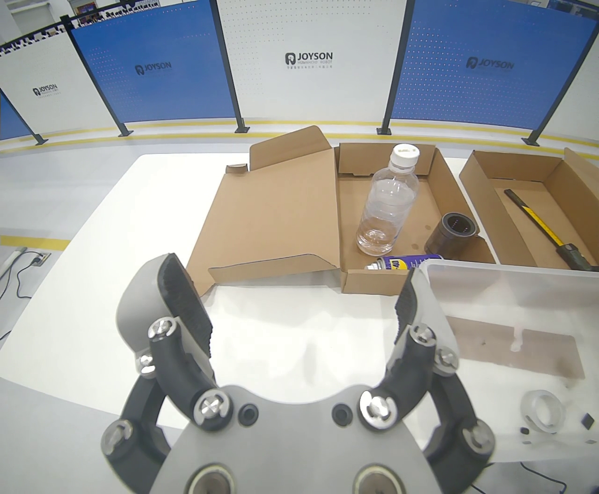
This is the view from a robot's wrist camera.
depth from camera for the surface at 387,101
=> 2.00 m
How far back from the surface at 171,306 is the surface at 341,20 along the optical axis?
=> 1.50 m
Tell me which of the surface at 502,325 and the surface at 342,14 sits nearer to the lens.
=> the surface at 502,325
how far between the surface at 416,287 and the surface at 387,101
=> 2.51 m
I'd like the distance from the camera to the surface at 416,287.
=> 0.10 m
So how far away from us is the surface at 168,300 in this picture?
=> 0.09 m
